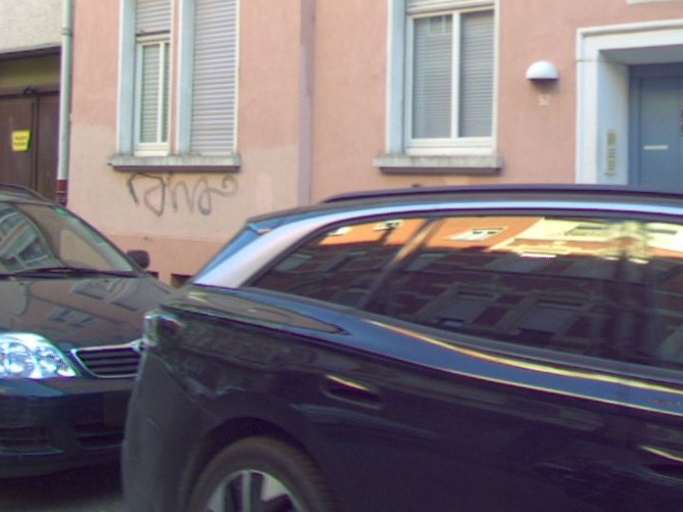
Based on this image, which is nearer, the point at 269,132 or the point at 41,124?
the point at 269,132

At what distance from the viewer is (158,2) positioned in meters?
10.8

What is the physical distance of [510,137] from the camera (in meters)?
7.73

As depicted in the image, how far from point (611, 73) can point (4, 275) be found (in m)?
4.55

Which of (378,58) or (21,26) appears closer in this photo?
(378,58)

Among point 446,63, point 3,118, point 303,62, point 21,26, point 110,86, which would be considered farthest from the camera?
point 3,118

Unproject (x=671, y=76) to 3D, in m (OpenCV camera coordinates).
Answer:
(2.51, -1.31, 7.11)

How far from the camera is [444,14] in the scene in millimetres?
8356

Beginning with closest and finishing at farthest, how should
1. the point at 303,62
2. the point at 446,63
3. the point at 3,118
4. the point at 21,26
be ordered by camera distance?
the point at 446,63 < the point at 303,62 < the point at 21,26 < the point at 3,118

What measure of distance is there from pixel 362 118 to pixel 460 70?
104 cm

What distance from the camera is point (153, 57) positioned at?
1115cm

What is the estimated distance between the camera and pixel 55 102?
1291 cm

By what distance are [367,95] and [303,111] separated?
2.37ft

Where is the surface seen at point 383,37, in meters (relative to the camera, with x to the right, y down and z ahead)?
(0.38, -1.89, 8.59)

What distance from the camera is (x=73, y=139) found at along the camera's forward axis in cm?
1163

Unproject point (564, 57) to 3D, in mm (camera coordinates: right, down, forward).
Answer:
(1726, -1484, 7321)

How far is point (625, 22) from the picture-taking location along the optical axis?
6.93 m

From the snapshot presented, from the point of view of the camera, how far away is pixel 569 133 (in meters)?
7.31

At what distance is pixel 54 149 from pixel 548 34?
756 centimetres

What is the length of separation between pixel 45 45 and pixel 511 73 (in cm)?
694

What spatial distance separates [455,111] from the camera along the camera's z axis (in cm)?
831

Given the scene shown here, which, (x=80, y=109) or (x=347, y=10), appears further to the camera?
(x=80, y=109)

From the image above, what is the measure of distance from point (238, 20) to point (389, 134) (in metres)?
2.16
